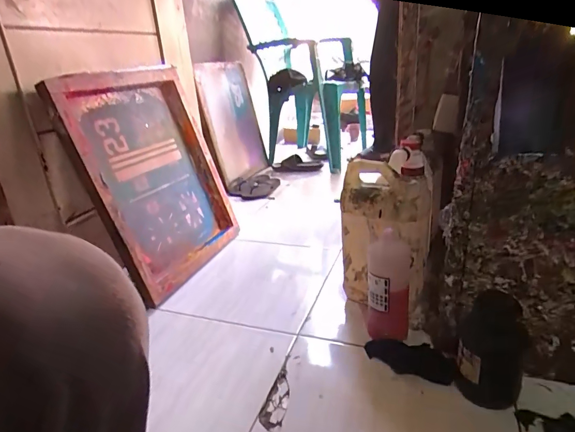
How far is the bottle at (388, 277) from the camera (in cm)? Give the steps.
Opposite edges: (389, 228), (388, 338)
True size ~ 21.9 cm
Apparent size = sqrt((389 - 388)**2 + (338 - 228)**2) = 110 px
Focal length ~ 390 px
Depth = focal length * true size / apparent size = 390 * 21.9 / 110 = 77.6 cm
